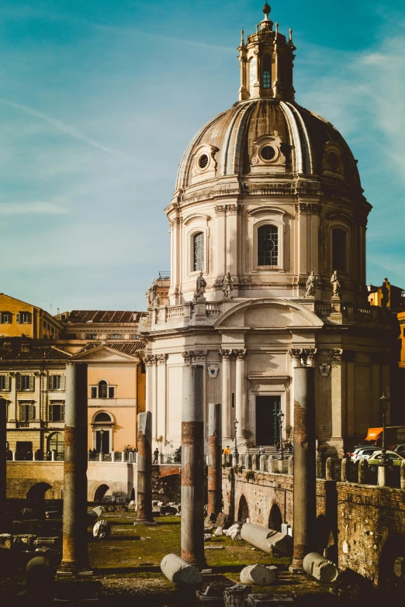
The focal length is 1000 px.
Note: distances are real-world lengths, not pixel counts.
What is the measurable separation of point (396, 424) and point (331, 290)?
9.93 meters

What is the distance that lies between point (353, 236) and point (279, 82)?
1072 centimetres

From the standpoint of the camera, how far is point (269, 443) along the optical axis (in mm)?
54031

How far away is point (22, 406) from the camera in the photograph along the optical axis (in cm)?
7119

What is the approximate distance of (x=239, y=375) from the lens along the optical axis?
177ft

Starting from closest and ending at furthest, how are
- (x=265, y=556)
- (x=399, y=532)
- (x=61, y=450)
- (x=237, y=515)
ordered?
(x=399, y=532)
(x=265, y=556)
(x=237, y=515)
(x=61, y=450)

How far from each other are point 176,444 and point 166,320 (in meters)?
7.22

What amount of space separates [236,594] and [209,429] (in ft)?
68.2

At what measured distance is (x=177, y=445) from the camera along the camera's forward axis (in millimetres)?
55594

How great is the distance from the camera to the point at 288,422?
5369 centimetres

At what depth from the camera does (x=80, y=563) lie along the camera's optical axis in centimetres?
2830

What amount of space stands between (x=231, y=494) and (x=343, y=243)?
20.8 metres

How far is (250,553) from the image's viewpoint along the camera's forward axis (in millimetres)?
33531

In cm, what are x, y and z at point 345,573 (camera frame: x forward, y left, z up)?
(2827, -405, -763)

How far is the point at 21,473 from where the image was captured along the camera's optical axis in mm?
58812

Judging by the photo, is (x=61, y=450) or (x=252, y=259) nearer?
(x=252, y=259)

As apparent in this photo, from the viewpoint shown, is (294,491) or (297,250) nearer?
(294,491)

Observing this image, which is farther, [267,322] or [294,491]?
[267,322]

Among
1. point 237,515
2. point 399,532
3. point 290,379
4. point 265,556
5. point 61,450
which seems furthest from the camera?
point 61,450

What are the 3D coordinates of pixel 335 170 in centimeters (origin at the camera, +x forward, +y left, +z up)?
(5891, -784, 786)

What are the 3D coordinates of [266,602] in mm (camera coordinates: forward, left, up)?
(24203, -1550, -7250)

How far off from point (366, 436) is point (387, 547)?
2840 cm

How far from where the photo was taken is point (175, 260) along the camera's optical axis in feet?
200
